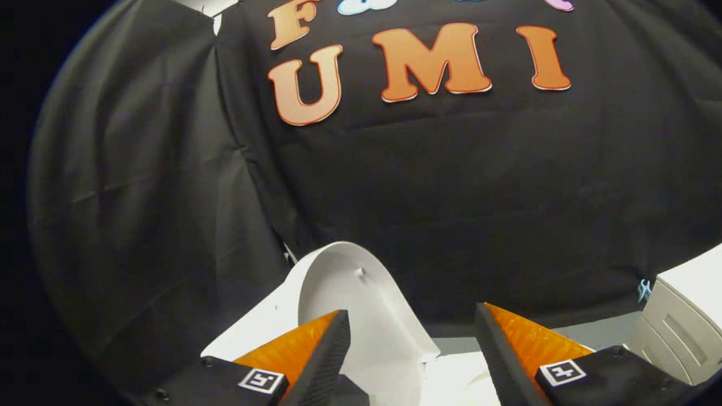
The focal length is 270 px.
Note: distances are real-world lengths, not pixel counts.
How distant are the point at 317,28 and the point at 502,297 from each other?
150.7 centimetres

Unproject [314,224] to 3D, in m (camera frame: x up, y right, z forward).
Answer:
(-0.102, -0.193, 1.086)

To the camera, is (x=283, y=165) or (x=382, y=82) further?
(x=283, y=165)

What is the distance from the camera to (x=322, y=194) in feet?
3.353

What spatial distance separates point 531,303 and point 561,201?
523 mm

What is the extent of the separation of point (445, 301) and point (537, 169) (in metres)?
0.714

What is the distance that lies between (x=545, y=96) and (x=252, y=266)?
4.235ft

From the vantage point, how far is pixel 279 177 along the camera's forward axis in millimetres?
1064

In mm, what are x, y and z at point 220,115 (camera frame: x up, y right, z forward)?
(411, -610, 946)

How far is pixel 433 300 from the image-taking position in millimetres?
1021

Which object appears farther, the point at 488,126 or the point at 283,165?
the point at 283,165

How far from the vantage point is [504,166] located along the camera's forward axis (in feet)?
2.597

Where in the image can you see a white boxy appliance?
[711, 309]

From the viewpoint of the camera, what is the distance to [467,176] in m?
0.836

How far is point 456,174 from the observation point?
845 millimetres

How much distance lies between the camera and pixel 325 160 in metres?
0.978

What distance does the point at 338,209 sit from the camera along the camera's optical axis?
40.18 inches
